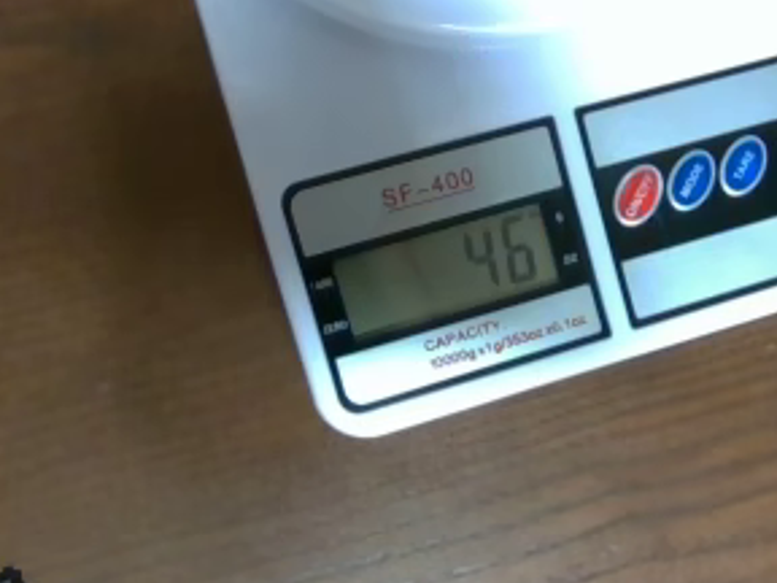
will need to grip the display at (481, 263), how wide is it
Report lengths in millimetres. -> The display at (481, 263) is approximately 19 mm in width.
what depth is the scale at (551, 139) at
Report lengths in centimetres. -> The scale at (551, 139) appears at a camera distance of 21.0 cm.
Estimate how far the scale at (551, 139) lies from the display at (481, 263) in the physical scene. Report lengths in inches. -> The direct distance between the display at (481, 263) and the scale at (551, 139) works out to 1.4 in.
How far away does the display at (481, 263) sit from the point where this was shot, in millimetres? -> Looking through the camera, the display at (481, 263) is about 209 mm away.
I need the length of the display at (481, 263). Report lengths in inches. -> The longest side of the display at (481, 263) is approximately 2.0 in.
